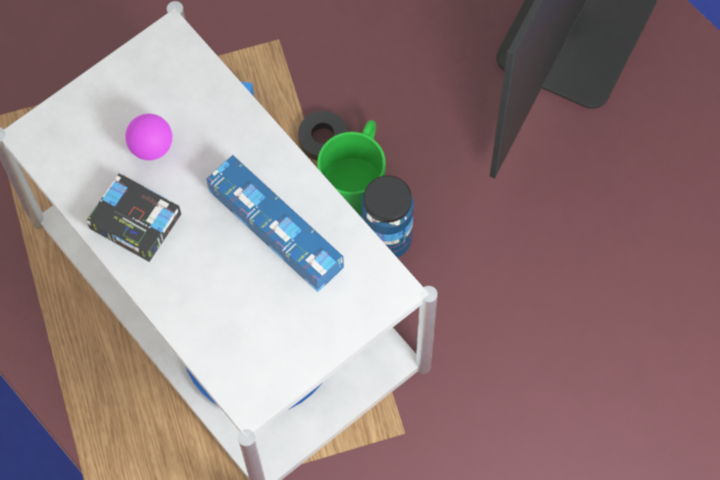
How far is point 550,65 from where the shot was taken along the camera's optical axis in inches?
95.81

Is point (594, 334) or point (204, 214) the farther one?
point (594, 334)

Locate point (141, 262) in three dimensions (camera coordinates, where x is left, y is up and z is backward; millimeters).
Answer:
(259, -27, -2138)

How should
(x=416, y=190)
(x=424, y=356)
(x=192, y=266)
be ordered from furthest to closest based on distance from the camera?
1. (x=416, y=190)
2. (x=424, y=356)
3. (x=192, y=266)

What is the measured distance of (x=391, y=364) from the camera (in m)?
2.371

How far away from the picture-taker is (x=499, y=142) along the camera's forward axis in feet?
7.537

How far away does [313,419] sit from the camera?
2.345m

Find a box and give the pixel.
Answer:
[133,217]

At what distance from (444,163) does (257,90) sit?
285mm

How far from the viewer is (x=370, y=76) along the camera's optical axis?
100.19 inches

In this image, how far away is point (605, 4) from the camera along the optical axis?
8.434 ft

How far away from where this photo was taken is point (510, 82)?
2.146 m

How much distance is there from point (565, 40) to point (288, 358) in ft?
2.156

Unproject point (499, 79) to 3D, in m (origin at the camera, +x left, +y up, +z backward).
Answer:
(-0.196, 0.227, -2.541)

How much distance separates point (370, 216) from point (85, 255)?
403 mm

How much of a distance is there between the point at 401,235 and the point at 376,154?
0.452 ft

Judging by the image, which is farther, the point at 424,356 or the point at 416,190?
the point at 416,190

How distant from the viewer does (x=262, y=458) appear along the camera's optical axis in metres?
2.327
